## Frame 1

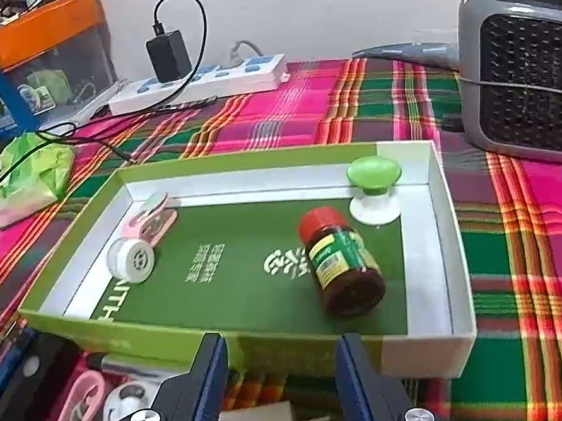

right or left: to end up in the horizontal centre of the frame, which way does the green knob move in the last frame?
left

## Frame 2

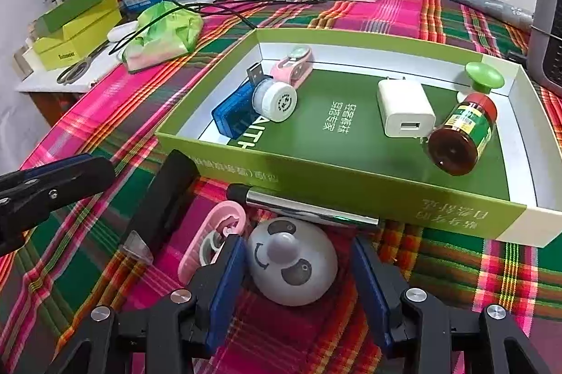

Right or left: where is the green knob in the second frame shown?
right

